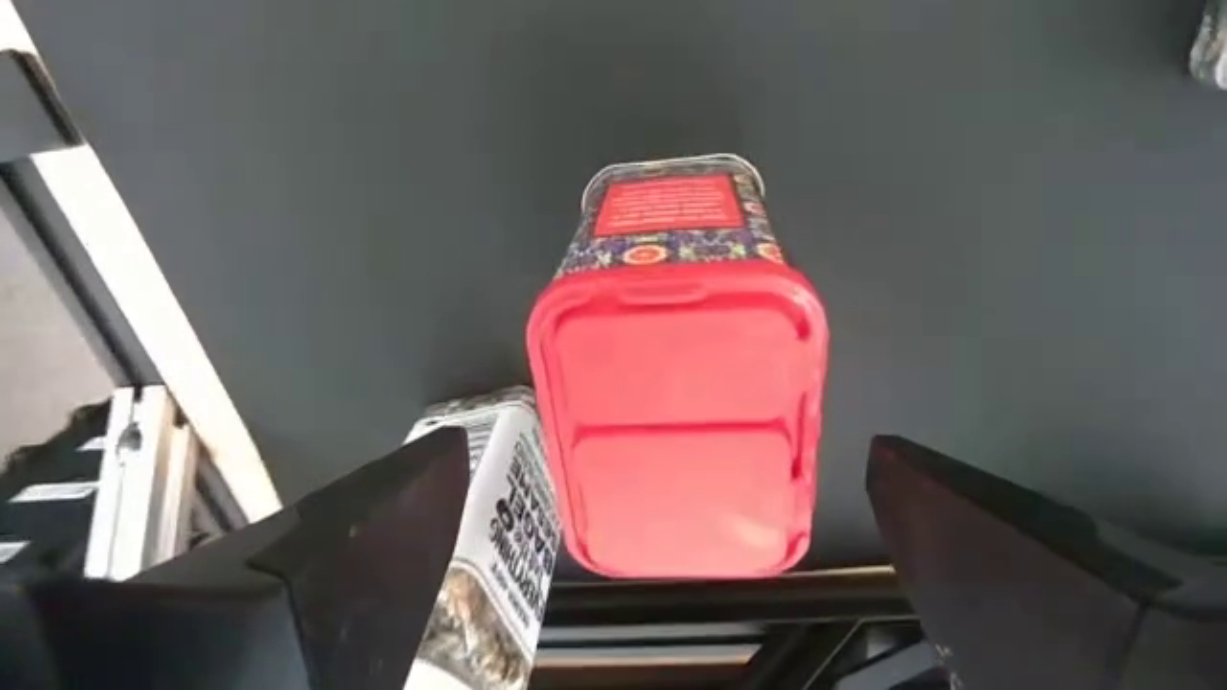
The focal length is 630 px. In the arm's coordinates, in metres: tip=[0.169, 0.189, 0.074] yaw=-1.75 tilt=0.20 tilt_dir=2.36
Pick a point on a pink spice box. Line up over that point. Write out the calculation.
Pink spice box: at (675, 439)
Going straight down, the gripper lands at: (676, 454)
Gap right in the image ≈ 0.000 m
Gap up in the image ≈ 0.005 m
Image right, in the arm's axes = (cos(yaw), sin(yaw)) = (cos(-1.75), sin(-1.75)) = (-0.178, -0.984)
Image up, in the arm's axes = (-sin(yaw), cos(yaw)) = (0.984, -0.178)
Move = gap right × image right + gap up × image up = 0.000 × (-0.178, -0.984) + 0.005 × (0.984, -0.178) = (0.005, -0.001) m
Target = tip + move = (0.169, 0.189) + (0.005, -0.001) = (0.174, 0.188) m
Distance to move = √(0.005² + (-0.001)²) = 0.005 m
Already lined up (within 0.02 m)? 0.005 < 0.02, so yes
